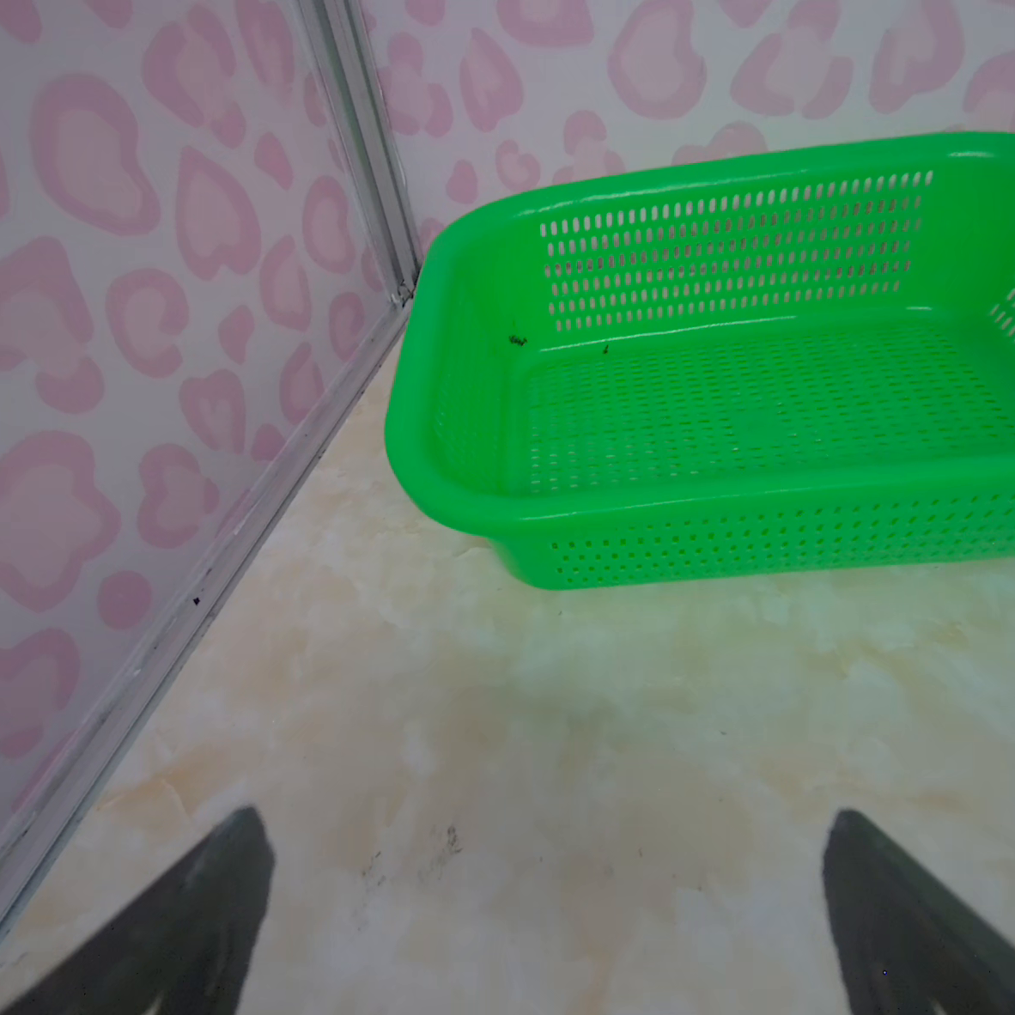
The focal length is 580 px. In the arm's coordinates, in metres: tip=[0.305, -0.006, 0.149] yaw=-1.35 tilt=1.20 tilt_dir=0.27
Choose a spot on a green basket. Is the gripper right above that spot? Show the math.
Green basket: at (930, 349)
Going straight down, the gripper lands at: (586, 965)
Gap right in the image: about 0.238 m
Gap up in the image: about 0.294 m
Image right, in the arm's axes = (cos(yaw), sin(yaw)) = (cos(-1.35), sin(-1.35)) = (0.219, -0.976)
Image up, in the arm's axes = (-sin(yaw), cos(yaw)) = (0.976, 0.219)
Move = gap right * image right + gap up * image up = 0.238 * (0.219, -0.976) + 0.294 * (0.976, 0.219) = (0.339, -0.168) m
New position = tip + move = (0.305, -0.006) + (0.339, -0.168) = (0.644, -0.174) m
Length of the move = sqrt(0.339^2 + (-0.168)^2) = 0.378 m
Lined up (within 0.02 m)? 0.378 >= 0.02, so no
